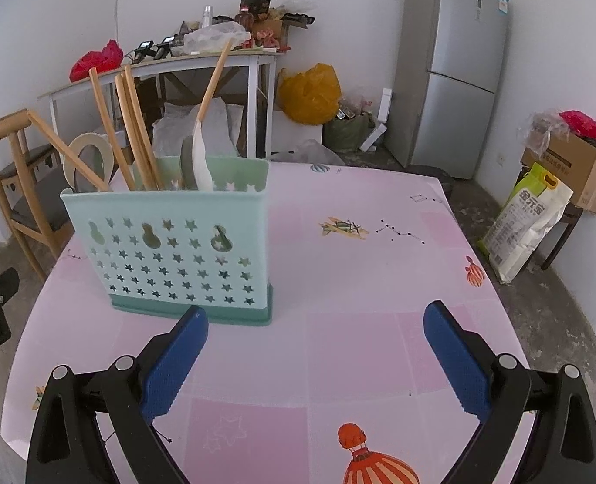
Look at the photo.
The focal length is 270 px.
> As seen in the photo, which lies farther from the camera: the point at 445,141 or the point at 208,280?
Farther: the point at 445,141
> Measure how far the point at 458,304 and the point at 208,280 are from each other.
It's about 0.27 metres.
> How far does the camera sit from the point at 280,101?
1.58 metres.
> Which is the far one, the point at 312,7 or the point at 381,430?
The point at 312,7 is further.
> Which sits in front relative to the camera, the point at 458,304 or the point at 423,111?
The point at 458,304 is closest.
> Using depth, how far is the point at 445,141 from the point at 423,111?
That's roughly 0.28 metres.
